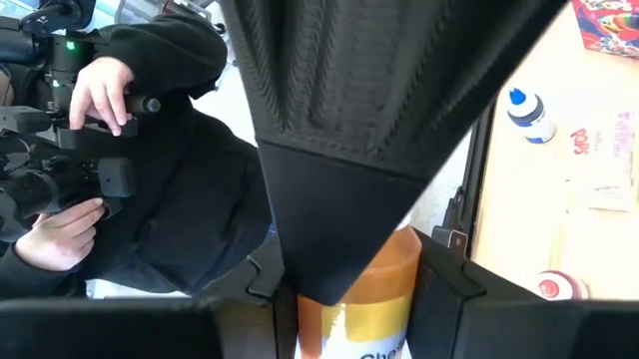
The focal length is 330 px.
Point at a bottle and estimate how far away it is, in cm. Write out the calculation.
Pixel: (526, 109)
Endpoints: (515, 123), (543, 105)
Apparent size = √((543 - 515)² + (123 - 105)²) = 33 px
True size ≈ 3.8 cm
Distance from the camera = focal length · true size / apparent size = 330 · 3.8 / 33 = 38.0 cm
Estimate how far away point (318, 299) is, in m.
0.07
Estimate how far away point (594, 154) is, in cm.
26.7
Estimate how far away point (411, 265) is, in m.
0.07
